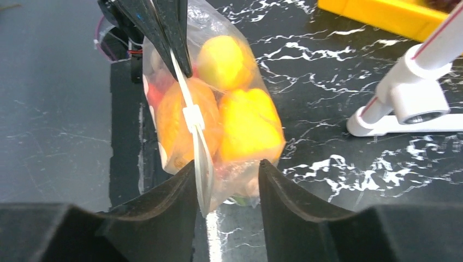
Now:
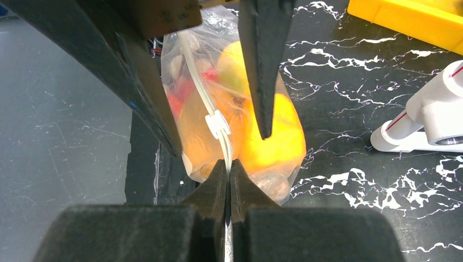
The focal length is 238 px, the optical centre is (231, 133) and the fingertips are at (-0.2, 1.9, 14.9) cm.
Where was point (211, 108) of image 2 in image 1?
[189, 98]
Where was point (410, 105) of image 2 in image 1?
[379, 89]
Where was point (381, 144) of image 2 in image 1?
[357, 130]
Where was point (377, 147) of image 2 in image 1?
[353, 132]
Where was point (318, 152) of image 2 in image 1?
[299, 141]
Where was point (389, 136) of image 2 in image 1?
[363, 121]
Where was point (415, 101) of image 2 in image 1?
[384, 85]
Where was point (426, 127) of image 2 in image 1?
[395, 108]
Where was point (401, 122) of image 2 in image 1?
[373, 106]
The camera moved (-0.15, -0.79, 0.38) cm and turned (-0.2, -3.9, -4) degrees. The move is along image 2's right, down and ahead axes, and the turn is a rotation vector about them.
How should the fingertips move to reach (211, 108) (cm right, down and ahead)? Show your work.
Same point in image 1: (189, 98)
Lens distortion: small, but the parallax is too slight for a reliable depth
Depth by eye ≈ 13.6 cm
Right of the camera = (x - centre x) · depth / focal length = (211 - 231) · 13.6 / 238 = -1.1 cm
Down from the camera = (y - centre y) · depth / focal length = (108 - 133) · 13.6 / 238 = -1.4 cm
Offset = (right, down, depth) - fingertips = (-1.1, -1.4, 13.6) - (-0.2, 1.9, 14.9) = (-0.9, -3.3, -1.3) cm
Would closing now pinch that exact spot? no
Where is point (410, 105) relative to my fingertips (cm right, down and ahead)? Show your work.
Same point in image 1: (379, 89)
Lens distortion: small
Without the rotation = (379, 89) rotated by (0.2, 3.9, 4) degrees = (406, 98)
Shift in y = 98 - 105 = -7 px, too small to triangulate
Depth by eye ≈ 23.4 cm
Right of the camera ≈ 17.8 cm
Down from the camera ≈ -2.8 cm
Offset = (right, down, depth) - fingertips = (17.8, -2.8, 23.4) - (-0.2, 1.9, 14.9) = (18.0, -4.7, 8.5) cm
Would closing now pinch that exact spot? no
